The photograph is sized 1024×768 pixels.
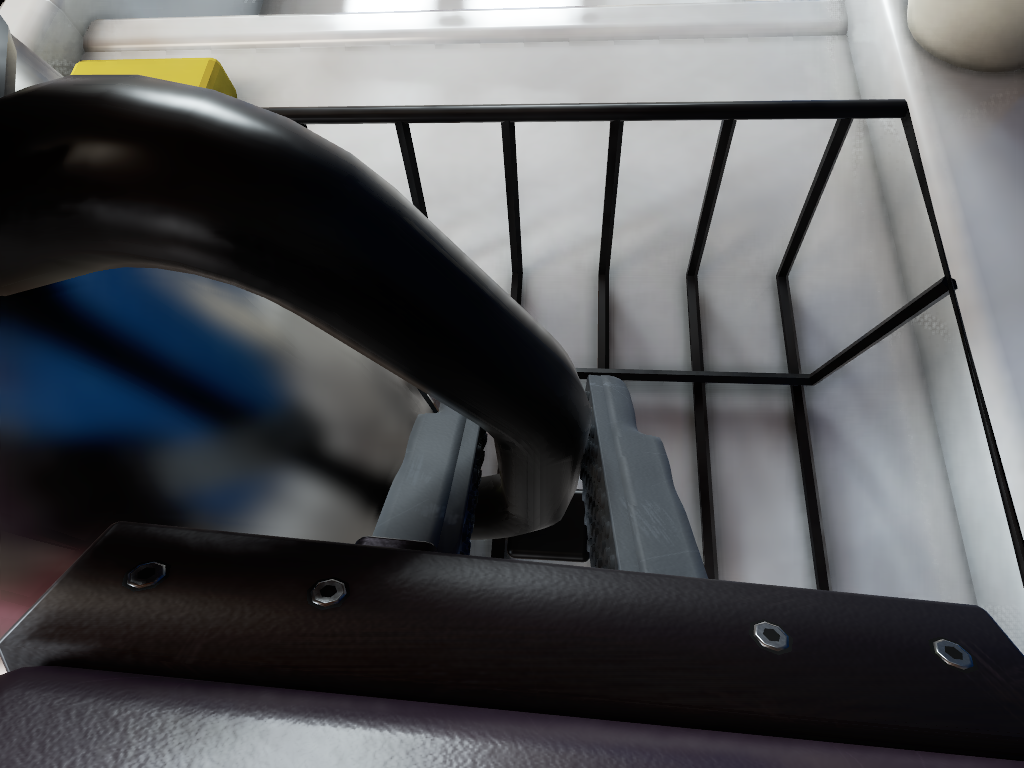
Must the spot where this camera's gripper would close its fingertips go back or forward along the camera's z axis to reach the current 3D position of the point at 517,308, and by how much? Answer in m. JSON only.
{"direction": "back", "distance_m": 0.061}

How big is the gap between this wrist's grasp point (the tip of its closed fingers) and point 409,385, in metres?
0.079

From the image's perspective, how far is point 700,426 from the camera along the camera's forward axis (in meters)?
0.277

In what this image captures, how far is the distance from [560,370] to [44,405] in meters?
0.082

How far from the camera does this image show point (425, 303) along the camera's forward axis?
0.082 meters

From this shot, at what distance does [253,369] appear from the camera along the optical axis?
13.0 cm

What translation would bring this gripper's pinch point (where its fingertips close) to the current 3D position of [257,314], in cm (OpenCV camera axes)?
(-6.3, -2.0, -2.9)

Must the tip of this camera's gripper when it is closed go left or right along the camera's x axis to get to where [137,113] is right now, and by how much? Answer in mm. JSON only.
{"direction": "left", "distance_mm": 45}

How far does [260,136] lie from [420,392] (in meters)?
0.188

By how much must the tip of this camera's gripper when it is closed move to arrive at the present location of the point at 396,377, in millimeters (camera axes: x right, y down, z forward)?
(-47, -7, 47)

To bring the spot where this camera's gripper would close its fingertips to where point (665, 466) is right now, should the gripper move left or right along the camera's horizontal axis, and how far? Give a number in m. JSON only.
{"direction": "right", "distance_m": 0.024}

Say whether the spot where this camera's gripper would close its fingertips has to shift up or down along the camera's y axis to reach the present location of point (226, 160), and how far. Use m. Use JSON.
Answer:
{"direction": "up", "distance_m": 0.029}

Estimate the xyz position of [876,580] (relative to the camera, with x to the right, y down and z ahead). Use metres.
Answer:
(0.150, 0.081, 0.250)

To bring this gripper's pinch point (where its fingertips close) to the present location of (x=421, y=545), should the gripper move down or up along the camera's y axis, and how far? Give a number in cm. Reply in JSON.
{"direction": "down", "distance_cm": 1.9}

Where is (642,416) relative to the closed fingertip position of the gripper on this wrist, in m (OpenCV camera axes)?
(0.055, 0.011, 0.123)

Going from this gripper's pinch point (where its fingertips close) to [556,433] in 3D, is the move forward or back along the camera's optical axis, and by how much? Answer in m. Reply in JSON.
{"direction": "back", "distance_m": 0.050}

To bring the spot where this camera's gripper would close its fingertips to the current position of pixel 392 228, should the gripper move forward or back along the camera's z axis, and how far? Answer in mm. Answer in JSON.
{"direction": "back", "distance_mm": 88}

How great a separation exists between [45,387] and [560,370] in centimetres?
8.1

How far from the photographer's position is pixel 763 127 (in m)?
0.352

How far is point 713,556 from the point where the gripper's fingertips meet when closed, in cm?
13.7
